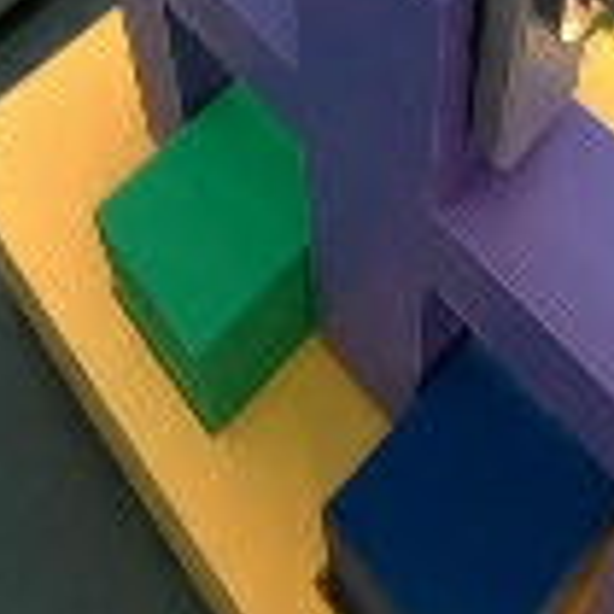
<question>Is it the case that point 581,336 lies farther from the camera than point 143,78? Yes or no?</question>
<answer>no</answer>
<question>Give me the range from the camera to point 511,26.</question>
<answer>11.5 centimeters</answer>
<question>Which one is more in the foreground, point 423,570 or point 523,318?</question>
<answer>point 523,318</answer>
<question>Does the camera see point 377,371 at a greater distance than point 388,61? Yes or no?</question>
<answer>yes</answer>
<question>How distant is point 143,78 from point 377,371?</question>
<answer>8.0 centimeters</answer>
